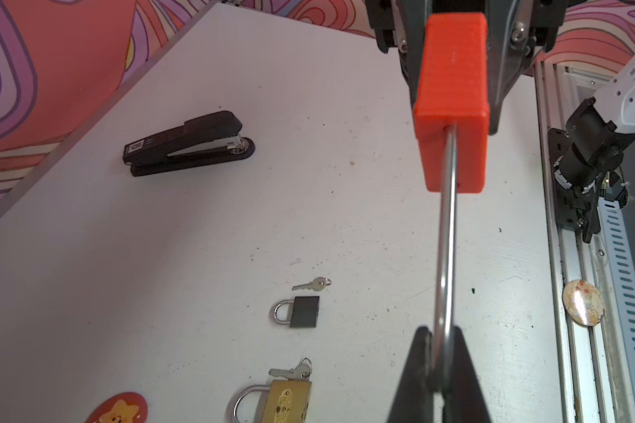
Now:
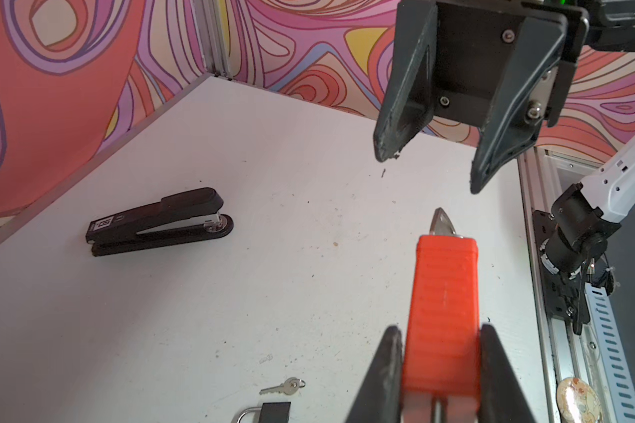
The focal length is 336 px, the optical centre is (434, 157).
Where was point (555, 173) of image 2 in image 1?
[575, 91]
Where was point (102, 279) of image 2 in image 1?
[144, 196]
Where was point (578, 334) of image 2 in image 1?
[587, 242]
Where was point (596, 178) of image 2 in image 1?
[609, 90]
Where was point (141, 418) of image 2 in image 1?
[194, 307]
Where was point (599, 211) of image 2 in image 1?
[612, 125]
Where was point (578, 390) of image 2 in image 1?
[584, 291]
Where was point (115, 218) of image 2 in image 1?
[146, 141]
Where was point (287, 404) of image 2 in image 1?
[316, 298]
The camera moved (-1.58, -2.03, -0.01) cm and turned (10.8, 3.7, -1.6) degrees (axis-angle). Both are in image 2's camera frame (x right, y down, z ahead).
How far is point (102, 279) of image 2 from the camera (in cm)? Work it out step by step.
Same point in image 1: (144, 196)
Lens distortion: small, but non-square pixels can throw off triangulation
Estimated depth ≈ 41.2 cm
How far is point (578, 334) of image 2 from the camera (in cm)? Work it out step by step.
Same point in image 1: (587, 242)
Lens distortion: small, but non-square pixels can throw off triangulation
Estimated depth ≈ 49.9 cm
